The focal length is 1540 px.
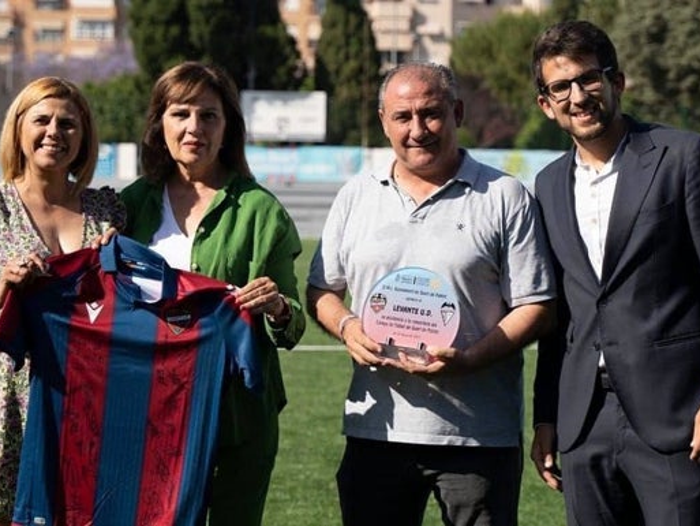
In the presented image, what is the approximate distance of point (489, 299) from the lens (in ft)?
14.2

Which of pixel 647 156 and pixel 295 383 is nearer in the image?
pixel 647 156

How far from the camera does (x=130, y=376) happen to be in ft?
14.4

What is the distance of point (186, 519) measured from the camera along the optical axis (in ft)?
14.2

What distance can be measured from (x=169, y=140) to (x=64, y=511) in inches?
43.4

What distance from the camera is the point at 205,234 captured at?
4443mm

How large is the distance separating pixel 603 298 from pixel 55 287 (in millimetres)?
1523

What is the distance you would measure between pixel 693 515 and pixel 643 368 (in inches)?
16.2

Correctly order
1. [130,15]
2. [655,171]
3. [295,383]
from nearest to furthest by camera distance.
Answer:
[655,171]
[295,383]
[130,15]

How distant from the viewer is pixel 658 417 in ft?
13.3

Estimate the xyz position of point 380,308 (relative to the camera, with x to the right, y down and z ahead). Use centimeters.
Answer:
(8, 12, 427)

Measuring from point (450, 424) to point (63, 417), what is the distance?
110 cm

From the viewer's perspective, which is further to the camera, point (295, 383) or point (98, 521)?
point (295, 383)

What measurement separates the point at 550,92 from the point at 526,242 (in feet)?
1.38

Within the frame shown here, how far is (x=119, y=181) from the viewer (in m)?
25.1

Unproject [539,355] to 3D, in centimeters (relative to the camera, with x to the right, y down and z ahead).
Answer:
(54, 27, 442)

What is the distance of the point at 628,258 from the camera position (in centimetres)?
405

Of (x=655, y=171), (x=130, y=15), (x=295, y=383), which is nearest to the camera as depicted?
(x=655, y=171)

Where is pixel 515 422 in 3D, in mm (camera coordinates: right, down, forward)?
(471, 456, 4393)

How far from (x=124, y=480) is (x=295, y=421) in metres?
4.46

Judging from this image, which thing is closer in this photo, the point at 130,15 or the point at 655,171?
the point at 655,171

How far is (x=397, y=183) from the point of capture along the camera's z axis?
4.39m

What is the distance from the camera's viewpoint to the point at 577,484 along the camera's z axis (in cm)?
421
